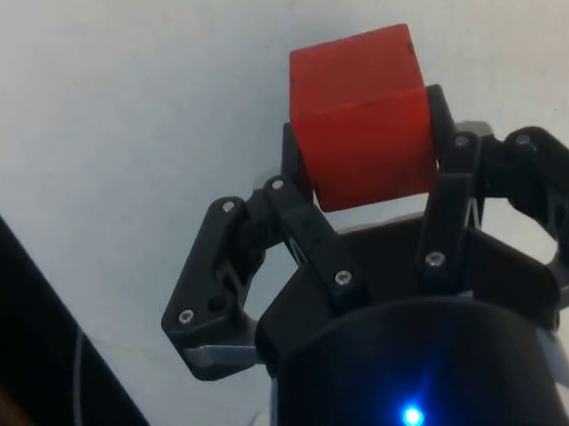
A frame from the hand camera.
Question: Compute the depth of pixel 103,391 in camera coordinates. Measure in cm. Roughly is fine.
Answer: 98 cm

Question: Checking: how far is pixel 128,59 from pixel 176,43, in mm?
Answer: 36 mm

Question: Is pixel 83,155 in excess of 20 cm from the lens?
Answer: yes

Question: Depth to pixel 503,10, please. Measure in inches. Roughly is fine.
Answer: 14 in

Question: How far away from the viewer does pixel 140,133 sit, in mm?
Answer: 436 mm

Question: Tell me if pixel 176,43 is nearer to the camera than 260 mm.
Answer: no

